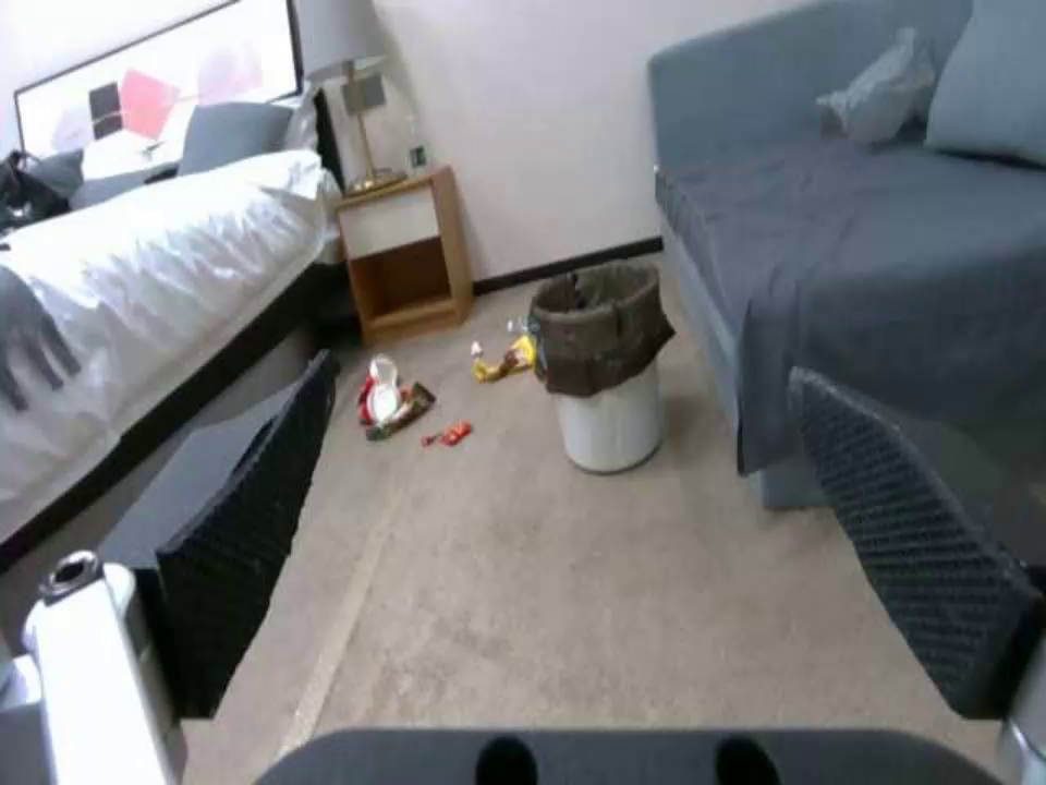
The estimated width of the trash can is 8 inches.
